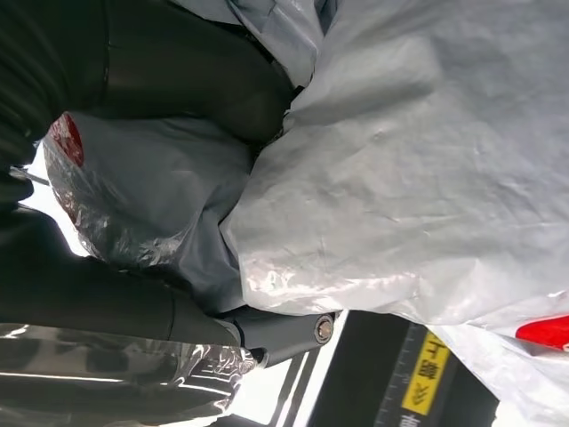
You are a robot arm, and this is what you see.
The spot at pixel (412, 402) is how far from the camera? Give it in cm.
29.2
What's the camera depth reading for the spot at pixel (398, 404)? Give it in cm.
29.2
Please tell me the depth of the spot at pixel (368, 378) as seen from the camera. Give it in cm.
29.5
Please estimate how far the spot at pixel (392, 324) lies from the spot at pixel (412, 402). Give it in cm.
6.2
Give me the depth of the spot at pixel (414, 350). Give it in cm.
29.7
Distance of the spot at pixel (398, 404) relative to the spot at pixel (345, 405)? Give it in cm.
4.2
